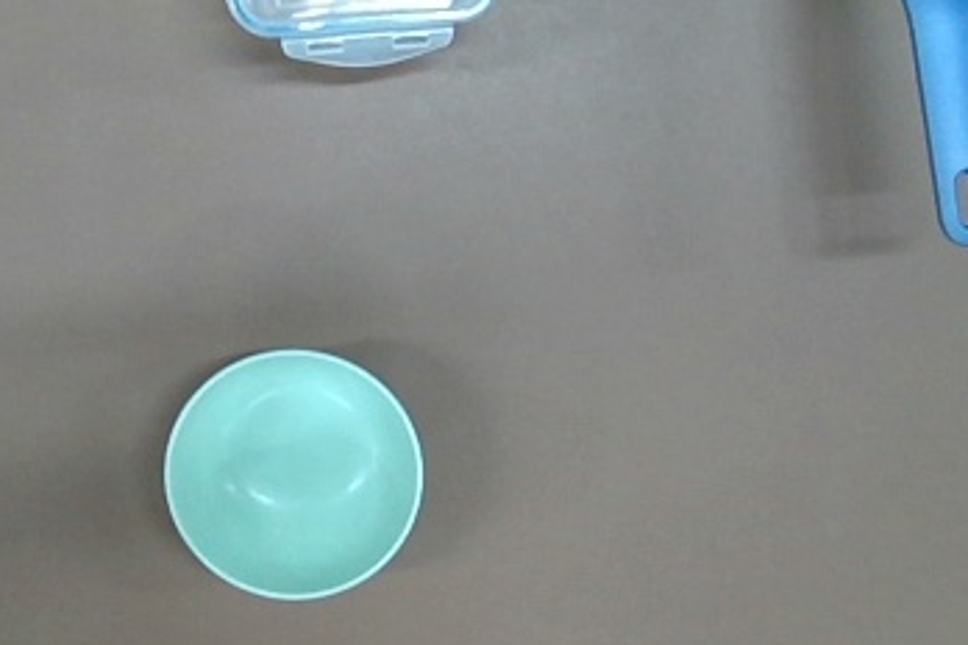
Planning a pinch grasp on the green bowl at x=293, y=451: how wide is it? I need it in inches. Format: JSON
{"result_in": 5}
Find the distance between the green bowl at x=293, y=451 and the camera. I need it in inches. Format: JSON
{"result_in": 24}
